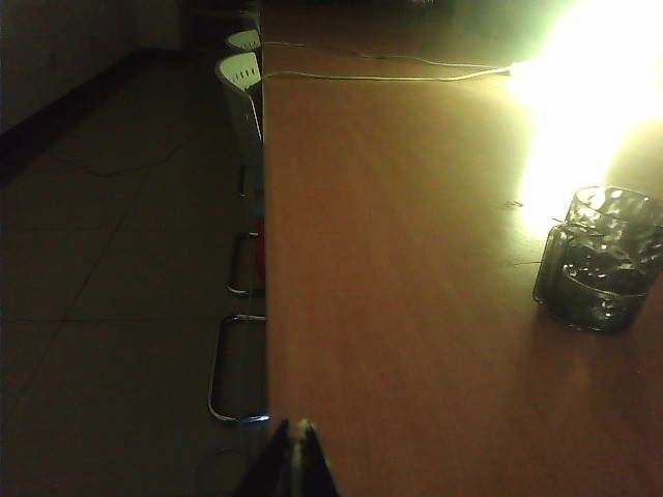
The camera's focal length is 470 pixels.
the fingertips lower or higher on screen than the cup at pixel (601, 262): lower
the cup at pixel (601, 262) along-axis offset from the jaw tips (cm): 23.9
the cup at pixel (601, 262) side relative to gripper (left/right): right
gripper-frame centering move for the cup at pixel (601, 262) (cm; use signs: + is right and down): (20.0, 9.9)
